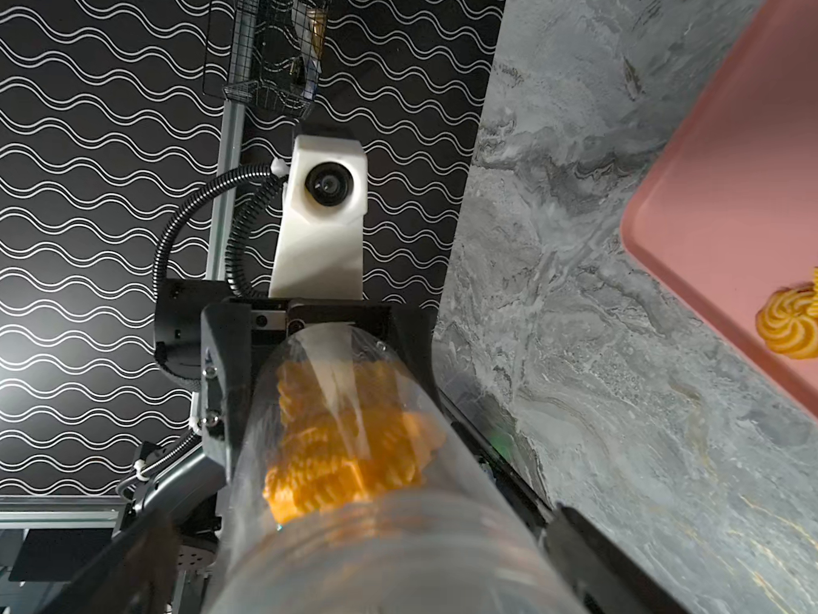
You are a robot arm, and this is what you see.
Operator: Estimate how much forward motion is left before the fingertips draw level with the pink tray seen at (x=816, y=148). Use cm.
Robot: 21 cm
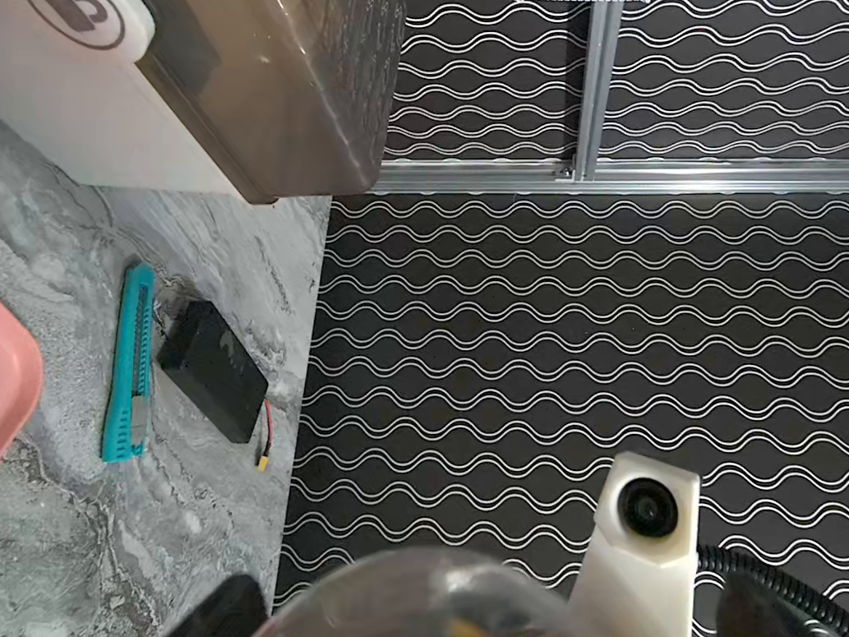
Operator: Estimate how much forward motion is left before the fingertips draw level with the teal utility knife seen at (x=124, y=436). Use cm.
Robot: 27 cm
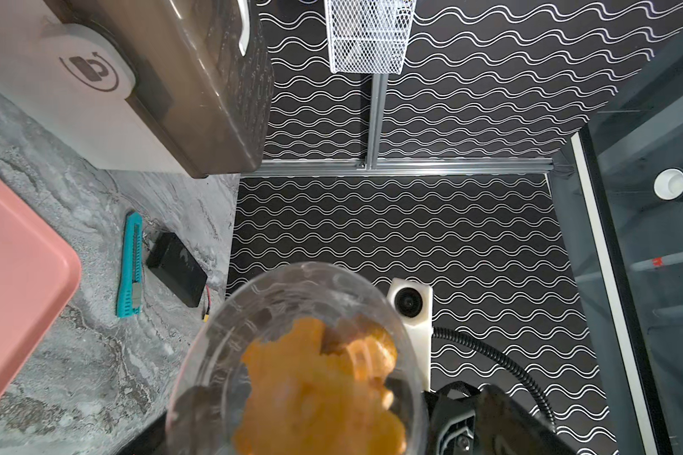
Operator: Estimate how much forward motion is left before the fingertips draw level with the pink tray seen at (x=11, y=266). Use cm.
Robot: 17 cm
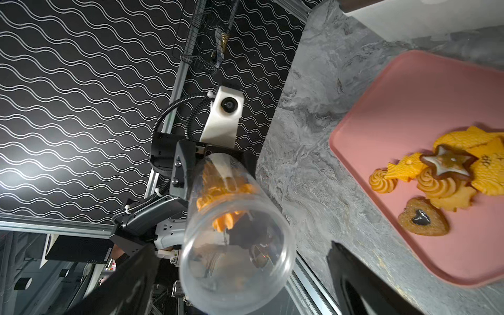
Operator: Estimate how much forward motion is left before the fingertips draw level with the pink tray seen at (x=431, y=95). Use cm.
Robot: 23 cm
